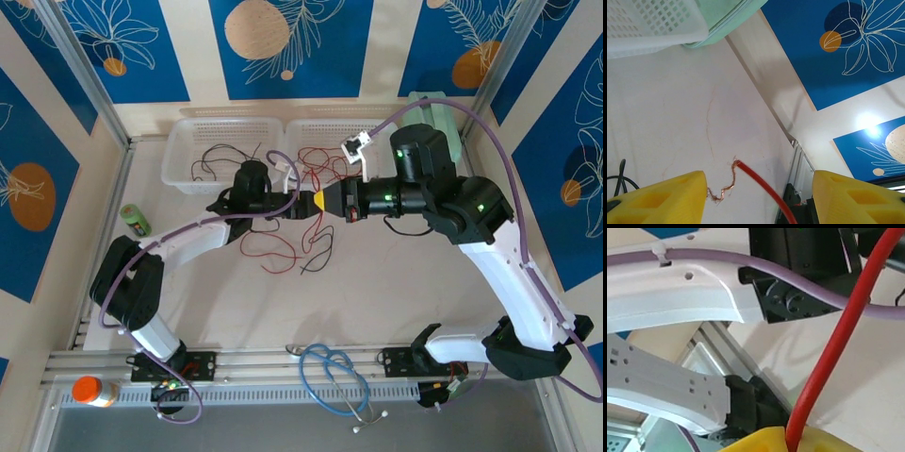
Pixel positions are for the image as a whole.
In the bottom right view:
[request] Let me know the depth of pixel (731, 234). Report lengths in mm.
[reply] 286 mm
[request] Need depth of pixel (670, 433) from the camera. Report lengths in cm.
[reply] 83.1 cm
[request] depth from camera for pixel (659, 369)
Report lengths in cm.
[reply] 46.3 cm
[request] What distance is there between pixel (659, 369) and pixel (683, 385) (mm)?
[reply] 36 mm
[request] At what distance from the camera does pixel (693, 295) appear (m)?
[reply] 0.290 m
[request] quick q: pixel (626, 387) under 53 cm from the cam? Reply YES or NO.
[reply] YES
